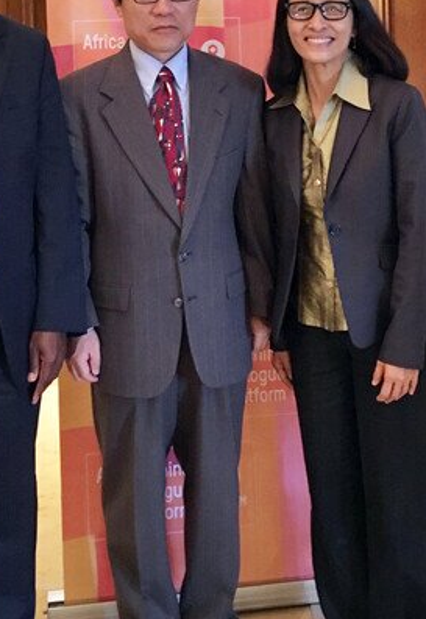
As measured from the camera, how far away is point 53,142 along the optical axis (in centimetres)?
227

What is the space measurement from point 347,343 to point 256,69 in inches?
29.9

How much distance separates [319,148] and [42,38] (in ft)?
1.93

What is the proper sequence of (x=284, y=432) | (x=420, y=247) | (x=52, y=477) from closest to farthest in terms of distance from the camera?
(x=420, y=247) → (x=284, y=432) → (x=52, y=477)

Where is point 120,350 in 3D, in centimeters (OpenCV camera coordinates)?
(-19, 8, 245)

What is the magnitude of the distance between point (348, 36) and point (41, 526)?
194 centimetres

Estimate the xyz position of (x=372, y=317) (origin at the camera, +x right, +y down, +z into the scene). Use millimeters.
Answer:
(312, 15, 2406)

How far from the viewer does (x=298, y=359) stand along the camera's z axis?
8.33 feet

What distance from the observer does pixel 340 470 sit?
2.57 meters

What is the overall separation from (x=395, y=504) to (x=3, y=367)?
0.85 metres

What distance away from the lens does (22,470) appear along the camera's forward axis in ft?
7.78

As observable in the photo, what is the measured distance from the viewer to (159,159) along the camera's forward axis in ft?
7.91

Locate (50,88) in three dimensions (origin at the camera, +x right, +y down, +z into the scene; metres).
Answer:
(-0.31, -0.42, 2.27)

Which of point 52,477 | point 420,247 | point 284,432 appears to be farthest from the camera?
point 52,477

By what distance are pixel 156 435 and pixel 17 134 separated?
70 centimetres

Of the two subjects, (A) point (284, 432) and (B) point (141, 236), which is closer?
(B) point (141, 236)

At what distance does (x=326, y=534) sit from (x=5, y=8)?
13.9 ft

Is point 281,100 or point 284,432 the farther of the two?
point 284,432

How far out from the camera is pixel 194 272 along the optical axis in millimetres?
2435

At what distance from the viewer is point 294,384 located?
8.47 ft

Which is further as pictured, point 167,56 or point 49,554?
point 49,554

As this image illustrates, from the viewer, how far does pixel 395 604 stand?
2566 millimetres

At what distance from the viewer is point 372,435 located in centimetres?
248
